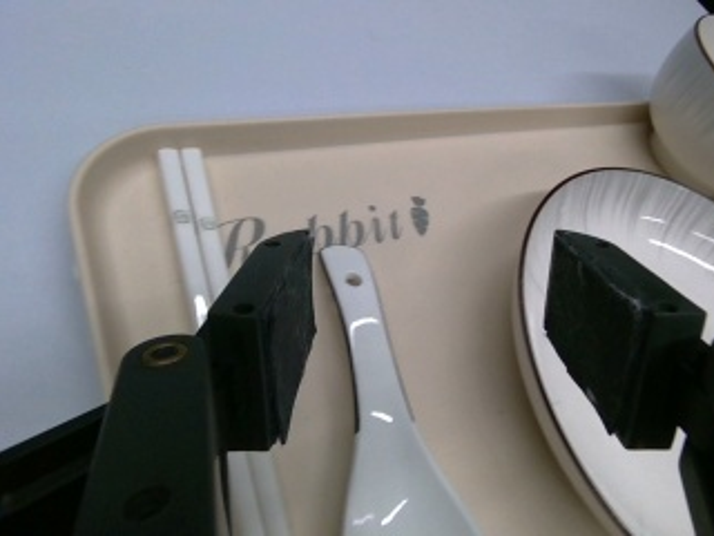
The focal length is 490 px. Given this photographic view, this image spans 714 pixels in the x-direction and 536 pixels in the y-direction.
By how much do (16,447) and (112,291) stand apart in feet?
0.300

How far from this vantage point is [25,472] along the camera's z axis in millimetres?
68

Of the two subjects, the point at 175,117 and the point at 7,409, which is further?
the point at 175,117

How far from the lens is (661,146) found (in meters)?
0.273

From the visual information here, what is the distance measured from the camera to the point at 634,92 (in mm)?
329

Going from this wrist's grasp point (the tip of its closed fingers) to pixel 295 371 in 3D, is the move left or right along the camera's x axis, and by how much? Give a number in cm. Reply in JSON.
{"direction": "left", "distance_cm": 3.1}

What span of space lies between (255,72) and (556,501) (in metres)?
0.215

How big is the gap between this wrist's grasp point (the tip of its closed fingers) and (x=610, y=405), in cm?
4.4

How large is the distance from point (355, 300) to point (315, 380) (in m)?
0.033

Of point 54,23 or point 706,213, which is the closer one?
point 54,23

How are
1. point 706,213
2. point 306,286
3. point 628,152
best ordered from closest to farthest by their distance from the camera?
point 306,286
point 706,213
point 628,152

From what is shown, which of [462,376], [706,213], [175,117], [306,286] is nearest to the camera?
[306,286]

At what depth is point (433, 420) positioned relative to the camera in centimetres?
16.5

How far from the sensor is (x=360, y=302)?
0.176 metres

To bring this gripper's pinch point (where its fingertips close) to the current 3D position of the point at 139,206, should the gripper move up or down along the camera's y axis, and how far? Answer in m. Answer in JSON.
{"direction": "up", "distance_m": 0.023}

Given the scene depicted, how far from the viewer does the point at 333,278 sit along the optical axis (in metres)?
0.179

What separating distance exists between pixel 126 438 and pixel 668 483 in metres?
0.204

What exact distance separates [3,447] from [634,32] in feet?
1.547

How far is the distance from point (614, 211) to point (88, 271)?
0.715ft

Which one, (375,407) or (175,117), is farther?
(175,117)

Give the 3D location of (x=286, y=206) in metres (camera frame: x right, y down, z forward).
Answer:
(-0.027, -0.024, 0.190)

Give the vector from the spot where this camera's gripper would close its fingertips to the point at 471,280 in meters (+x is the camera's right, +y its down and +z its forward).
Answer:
(0.028, 0.003, 0.089)

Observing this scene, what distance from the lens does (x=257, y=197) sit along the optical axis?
0.616ft

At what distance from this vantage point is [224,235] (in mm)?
176

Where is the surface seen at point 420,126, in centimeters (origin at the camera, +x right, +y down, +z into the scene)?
(3.0, -6.7, 22.6)

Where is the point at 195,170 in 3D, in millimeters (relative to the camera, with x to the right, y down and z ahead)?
(-58, -35, 182)

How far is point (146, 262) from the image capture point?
0.162 meters
